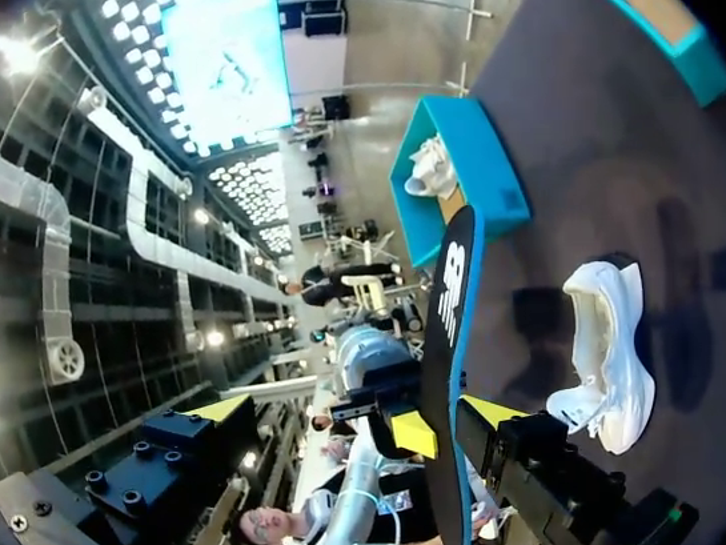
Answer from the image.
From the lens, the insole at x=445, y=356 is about fourteen centimetres away.
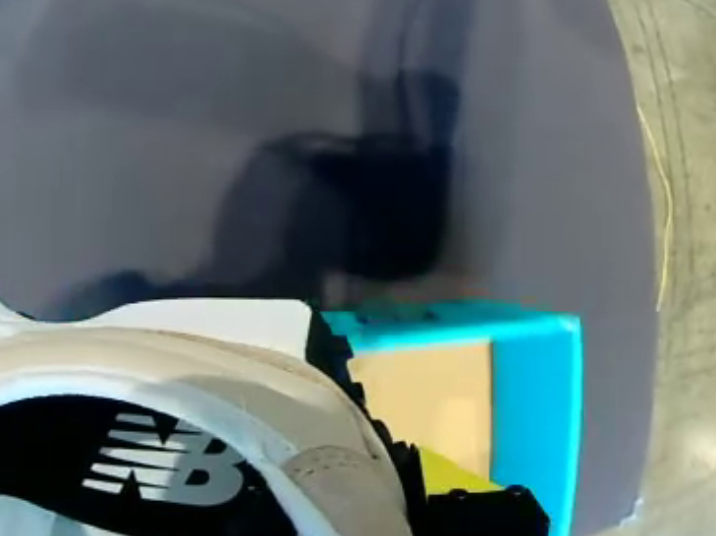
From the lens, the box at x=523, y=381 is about thirty-two centimetres away.
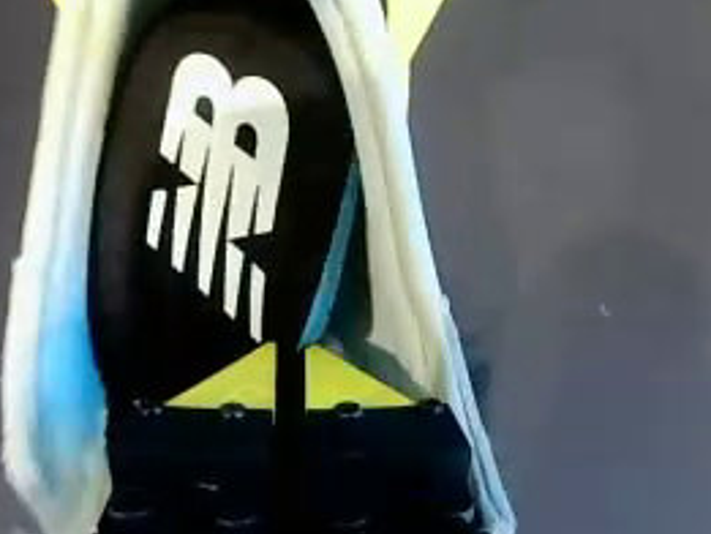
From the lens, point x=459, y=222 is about nineteen centimetres away.
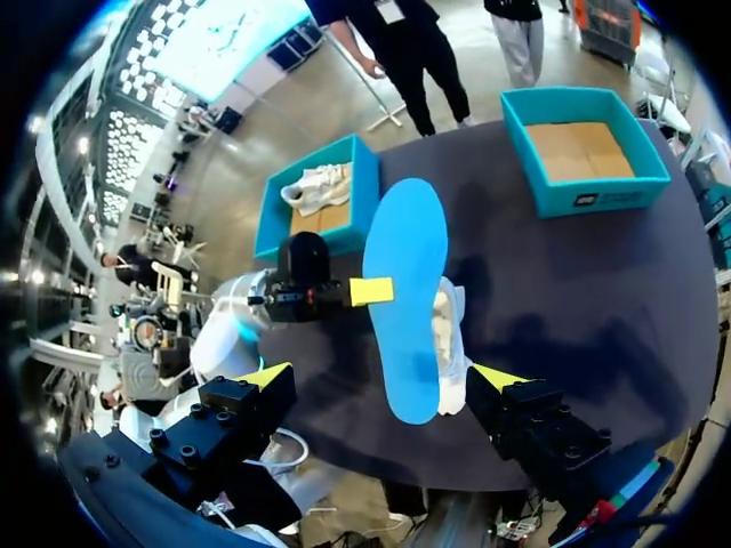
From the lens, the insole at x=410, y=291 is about twenty-two centimetres away.
